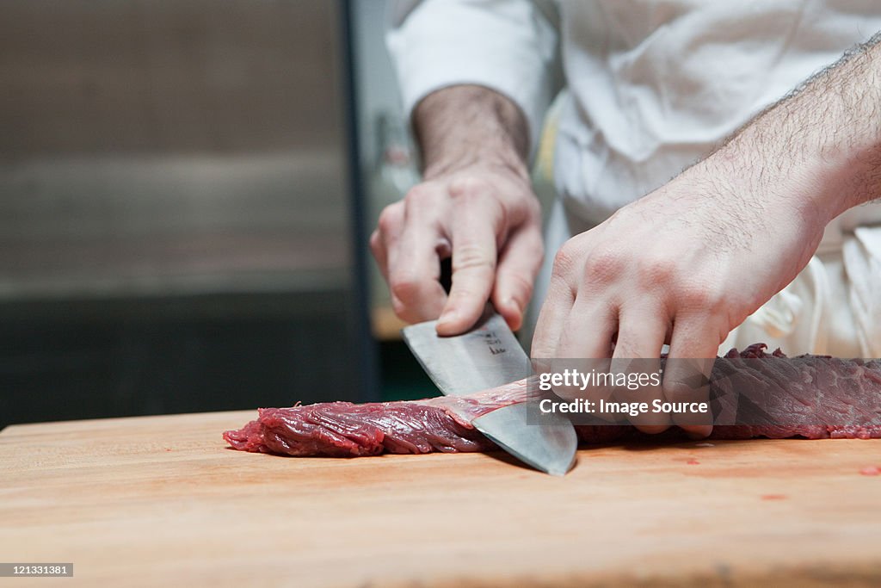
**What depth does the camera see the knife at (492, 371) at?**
~848 mm

